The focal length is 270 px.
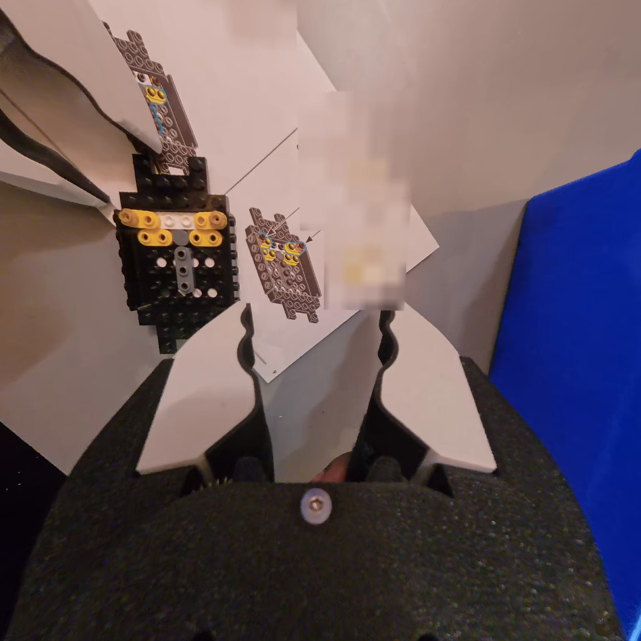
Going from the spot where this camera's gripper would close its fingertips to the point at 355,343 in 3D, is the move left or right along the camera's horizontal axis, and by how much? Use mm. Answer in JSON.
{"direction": "right", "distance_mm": 23}

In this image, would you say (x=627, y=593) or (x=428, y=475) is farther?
(x=627, y=593)

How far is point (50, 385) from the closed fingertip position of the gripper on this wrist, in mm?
163

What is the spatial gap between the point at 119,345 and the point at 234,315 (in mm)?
92

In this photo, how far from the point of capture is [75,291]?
0.477 ft

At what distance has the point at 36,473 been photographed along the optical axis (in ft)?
0.568

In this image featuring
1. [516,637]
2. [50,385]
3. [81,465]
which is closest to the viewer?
[516,637]

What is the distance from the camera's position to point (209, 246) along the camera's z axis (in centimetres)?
14.0

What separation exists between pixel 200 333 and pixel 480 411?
0.094m

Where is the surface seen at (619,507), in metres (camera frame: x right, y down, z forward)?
(0.105, 0.066, 0.094)

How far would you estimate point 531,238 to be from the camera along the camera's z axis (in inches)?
5.81

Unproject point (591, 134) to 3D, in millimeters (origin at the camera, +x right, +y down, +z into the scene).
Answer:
(148, -102, 147)

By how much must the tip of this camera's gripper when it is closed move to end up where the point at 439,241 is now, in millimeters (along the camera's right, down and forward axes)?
(70, -36, 11)

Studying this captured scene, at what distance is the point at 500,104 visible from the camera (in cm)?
14.0

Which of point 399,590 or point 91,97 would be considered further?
point 91,97

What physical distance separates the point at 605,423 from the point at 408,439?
0.309 feet

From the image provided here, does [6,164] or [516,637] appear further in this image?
[6,164]

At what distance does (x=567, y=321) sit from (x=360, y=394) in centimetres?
11.1

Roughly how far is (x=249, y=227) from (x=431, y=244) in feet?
0.333

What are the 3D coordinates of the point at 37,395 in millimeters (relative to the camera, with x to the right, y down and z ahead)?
(-165, 44, 157)

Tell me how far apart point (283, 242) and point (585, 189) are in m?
0.140

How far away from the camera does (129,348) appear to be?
15.5cm

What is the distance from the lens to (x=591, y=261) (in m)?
0.113

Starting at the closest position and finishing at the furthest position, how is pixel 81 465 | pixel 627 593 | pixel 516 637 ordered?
pixel 516 637 → pixel 81 465 → pixel 627 593

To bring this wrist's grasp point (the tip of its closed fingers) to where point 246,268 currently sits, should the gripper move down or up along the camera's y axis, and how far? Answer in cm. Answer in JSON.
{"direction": "up", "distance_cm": 1.9}

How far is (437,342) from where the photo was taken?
0.095 metres

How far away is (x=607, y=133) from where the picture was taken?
0.148 m
